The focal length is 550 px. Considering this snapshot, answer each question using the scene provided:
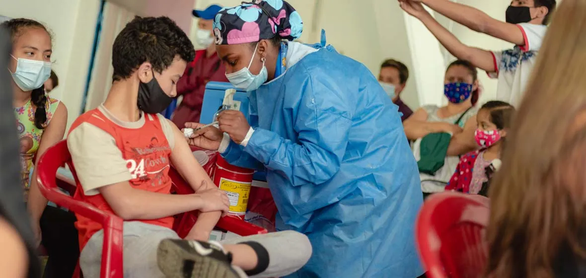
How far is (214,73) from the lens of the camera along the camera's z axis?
11.6ft

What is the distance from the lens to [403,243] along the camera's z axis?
79.0 inches

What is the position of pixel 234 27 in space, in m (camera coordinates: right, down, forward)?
(-0.21, -0.40, 1.94)

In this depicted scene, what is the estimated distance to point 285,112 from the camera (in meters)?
1.94

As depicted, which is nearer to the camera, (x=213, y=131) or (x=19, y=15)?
(x=213, y=131)

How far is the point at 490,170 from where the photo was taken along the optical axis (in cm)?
278

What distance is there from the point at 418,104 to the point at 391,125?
279 cm

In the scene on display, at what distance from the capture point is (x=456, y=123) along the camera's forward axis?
10.9 feet

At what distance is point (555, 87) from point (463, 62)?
2.52 meters

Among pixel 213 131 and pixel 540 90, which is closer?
pixel 540 90

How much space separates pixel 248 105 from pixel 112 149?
828 millimetres

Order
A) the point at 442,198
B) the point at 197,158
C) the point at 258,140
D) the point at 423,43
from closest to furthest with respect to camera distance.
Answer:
the point at 442,198 < the point at 258,140 < the point at 197,158 < the point at 423,43

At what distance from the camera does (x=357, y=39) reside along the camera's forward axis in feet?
16.2

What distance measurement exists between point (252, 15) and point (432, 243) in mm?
1116

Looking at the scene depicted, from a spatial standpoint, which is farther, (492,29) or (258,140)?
(492,29)

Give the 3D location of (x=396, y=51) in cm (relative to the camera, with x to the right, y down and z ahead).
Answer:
(91, -76, 482)

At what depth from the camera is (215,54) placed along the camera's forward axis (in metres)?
3.61

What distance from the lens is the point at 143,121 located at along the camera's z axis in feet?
5.69

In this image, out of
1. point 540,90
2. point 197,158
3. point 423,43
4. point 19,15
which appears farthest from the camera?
point 423,43

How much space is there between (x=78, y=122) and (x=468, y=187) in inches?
79.6

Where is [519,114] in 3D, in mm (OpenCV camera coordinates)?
(410, -44, 997)

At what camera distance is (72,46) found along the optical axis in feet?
14.4

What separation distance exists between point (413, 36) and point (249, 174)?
312cm
